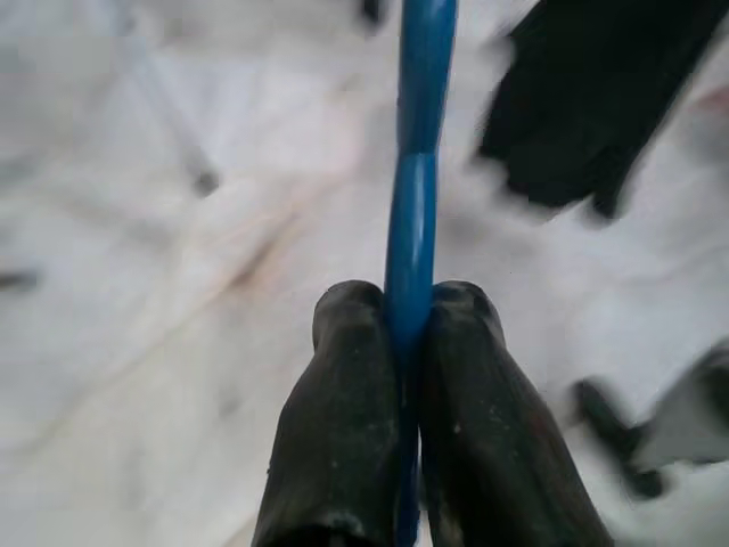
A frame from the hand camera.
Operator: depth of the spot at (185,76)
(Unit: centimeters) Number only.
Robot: 89.7
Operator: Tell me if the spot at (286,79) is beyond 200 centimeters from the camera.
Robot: No
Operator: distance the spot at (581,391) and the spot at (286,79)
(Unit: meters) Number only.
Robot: 0.804
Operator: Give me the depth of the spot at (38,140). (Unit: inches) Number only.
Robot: 33.3
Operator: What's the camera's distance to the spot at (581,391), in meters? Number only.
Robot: 0.774
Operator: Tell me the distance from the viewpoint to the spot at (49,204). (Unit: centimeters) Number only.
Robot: 81.6
